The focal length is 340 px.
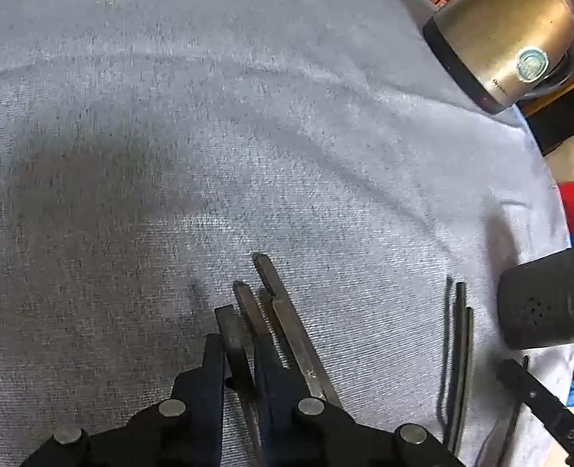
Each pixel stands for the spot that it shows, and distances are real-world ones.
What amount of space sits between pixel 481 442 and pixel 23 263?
0.312m

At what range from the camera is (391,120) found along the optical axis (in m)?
0.235

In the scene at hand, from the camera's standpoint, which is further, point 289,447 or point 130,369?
point 130,369

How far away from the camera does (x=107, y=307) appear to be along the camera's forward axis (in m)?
0.115

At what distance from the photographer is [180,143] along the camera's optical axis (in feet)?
0.498

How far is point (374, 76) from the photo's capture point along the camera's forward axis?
24.9 centimetres

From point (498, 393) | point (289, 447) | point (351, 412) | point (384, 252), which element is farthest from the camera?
point (498, 393)

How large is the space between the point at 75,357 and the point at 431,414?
197mm

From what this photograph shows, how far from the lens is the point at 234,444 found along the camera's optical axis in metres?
0.119

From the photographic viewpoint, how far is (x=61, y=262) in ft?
0.364

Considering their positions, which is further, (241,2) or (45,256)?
(241,2)

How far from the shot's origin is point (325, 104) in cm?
20.7

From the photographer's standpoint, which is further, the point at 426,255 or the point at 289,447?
the point at 426,255

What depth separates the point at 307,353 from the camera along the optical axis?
14.3 centimetres

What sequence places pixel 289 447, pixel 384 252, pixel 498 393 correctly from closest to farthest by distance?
pixel 289 447 < pixel 384 252 < pixel 498 393

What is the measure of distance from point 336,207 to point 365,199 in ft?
0.078

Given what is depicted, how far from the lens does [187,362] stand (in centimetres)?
12.3

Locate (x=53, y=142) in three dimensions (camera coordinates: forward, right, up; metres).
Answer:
(0.122, -0.105, 0.045)

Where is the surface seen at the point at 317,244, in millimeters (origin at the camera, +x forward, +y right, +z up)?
(168, 15, -5)

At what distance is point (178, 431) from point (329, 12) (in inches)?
12.87

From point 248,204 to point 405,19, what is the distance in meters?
0.372

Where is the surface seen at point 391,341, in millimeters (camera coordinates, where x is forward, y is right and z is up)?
(172, 59, -58)

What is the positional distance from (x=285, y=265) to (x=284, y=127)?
80 millimetres
